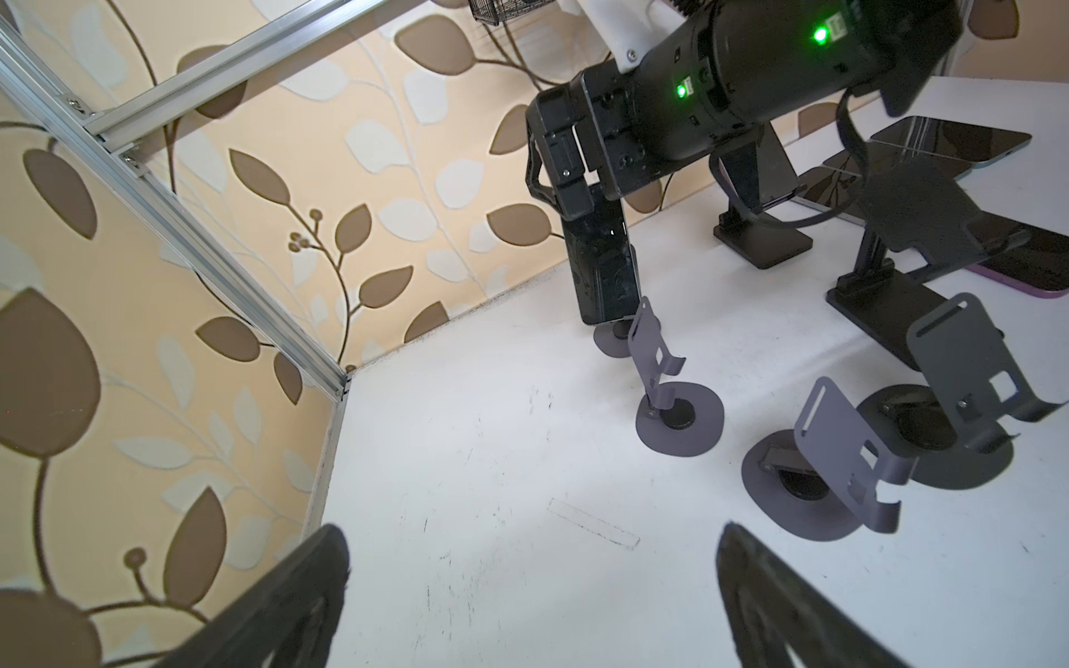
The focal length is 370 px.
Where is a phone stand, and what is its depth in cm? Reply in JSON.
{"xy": [785, 476], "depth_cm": 29.9}
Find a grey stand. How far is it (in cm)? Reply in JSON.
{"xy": [685, 421], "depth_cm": 36.6}
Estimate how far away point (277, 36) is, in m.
0.43
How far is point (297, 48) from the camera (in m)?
0.44
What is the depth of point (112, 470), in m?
0.35
